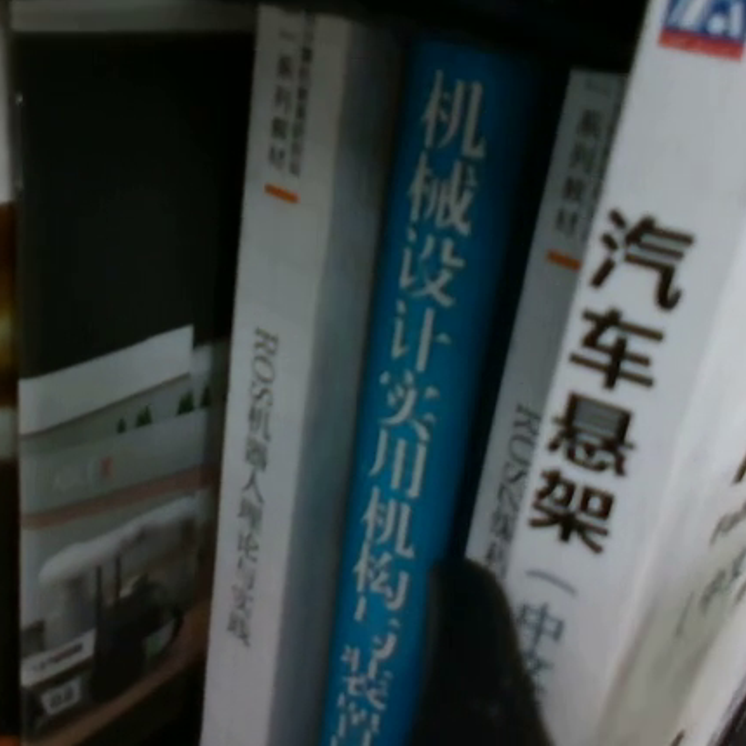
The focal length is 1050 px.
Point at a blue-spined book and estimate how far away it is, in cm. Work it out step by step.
Position in the image: (430, 400)
Opposite edges: (364, 388), (474, 405)
Span in pixels = √((474 - 364)² + (405 - 388)²) = 111 px
Real span ≈ 1.8 cm
Depth = focal length × real span / span in pixels = 1050 × 1.8 / 111 = 17.0 cm
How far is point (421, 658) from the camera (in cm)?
17.8
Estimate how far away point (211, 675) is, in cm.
20.3
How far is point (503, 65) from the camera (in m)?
0.132
